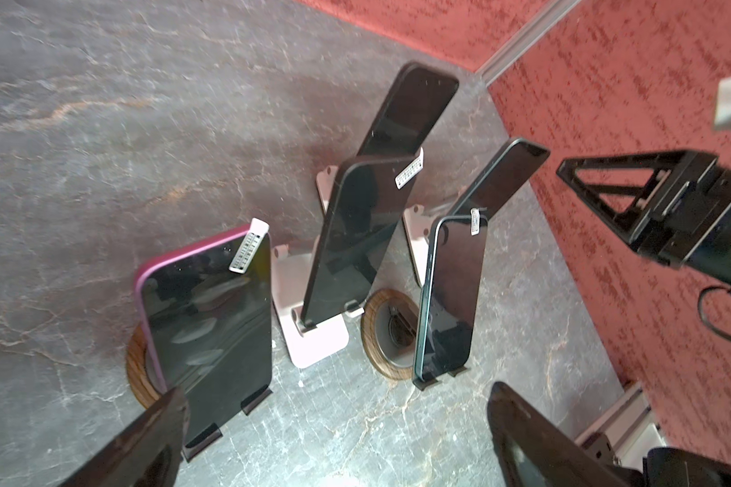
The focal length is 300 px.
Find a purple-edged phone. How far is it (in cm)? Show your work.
Pixel: (205, 306)
Opposite edges: (153, 362), (270, 325)
Apparent size = √((270 - 153)² + (362 - 325)²) = 123 px
True size ≈ 7.2 cm
Distance = focal length × true size / apparent size = 300 × 7.2 / 123 = 17.6 cm
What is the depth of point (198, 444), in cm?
20.9
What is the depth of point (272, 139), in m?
0.372
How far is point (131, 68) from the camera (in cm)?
31.5
